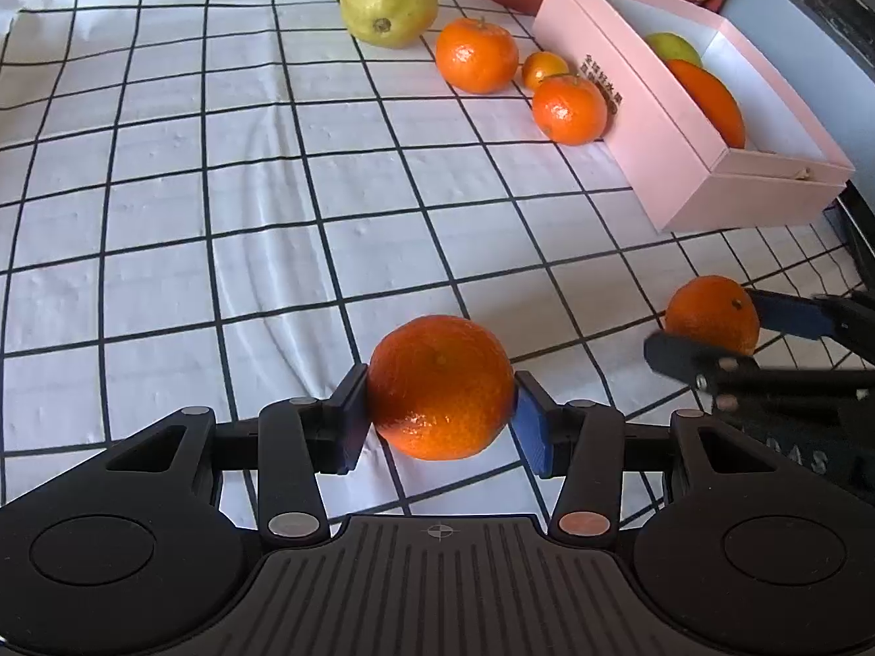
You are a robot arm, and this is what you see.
Determine the physical width of the mandarin seen at (438, 376). (in centimetres)
=> 4.0 cm
For this image, determine the depth of the pink box seen at (691, 183). (in centimetres)
=> 22.6 cm
Measure how far the mandarin seen at (438, 376) and the pink box seen at (691, 183) are from each other. (in centimetres)
=> 17.8 cm
distance from camera to the mandarin seen at (438, 376) in centimetres?
=> 12.6 cm
